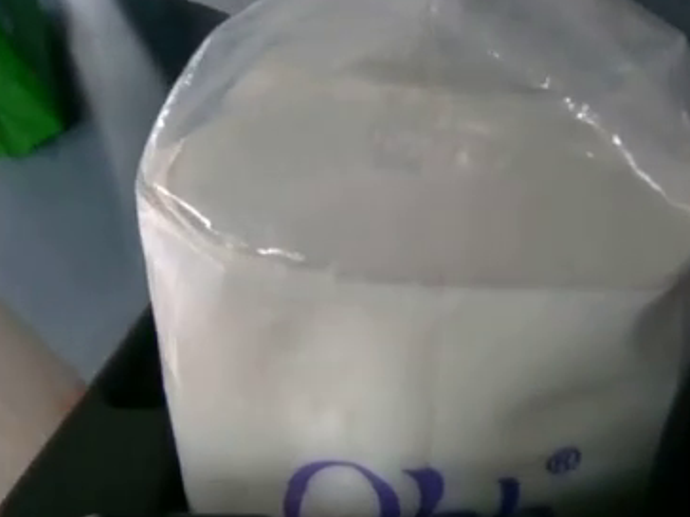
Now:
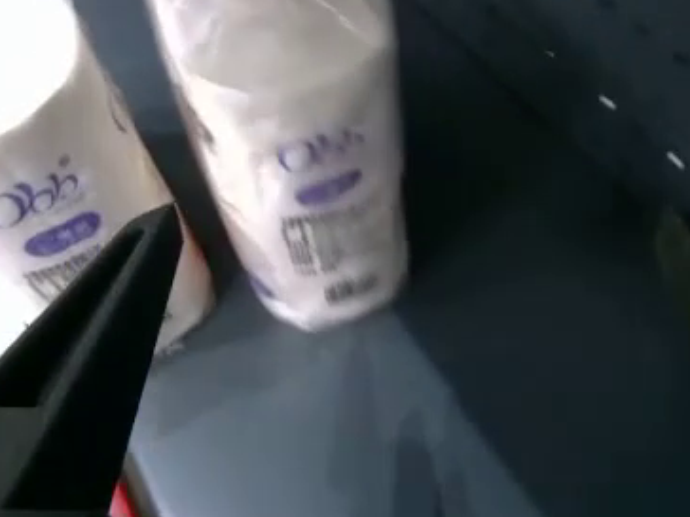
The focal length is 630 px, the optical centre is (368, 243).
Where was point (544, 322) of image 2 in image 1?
out of view
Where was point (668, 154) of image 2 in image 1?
out of view
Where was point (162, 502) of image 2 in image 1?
out of view
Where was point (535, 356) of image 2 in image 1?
out of view
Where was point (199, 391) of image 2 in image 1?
out of view
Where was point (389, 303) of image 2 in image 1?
out of view
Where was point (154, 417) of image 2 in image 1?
out of view
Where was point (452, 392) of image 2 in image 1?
out of view
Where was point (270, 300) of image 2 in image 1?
out of view
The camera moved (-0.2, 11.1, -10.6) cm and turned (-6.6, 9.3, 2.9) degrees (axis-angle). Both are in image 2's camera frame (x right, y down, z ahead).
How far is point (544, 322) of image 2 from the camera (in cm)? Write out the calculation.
Match in image 1: out of view, so can't triangulate
Depth ≈ 29.3 cm
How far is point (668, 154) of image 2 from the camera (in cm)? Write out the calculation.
Match in image 1: out of view, so can't triangulate
Depth ≈ 30.6 cm
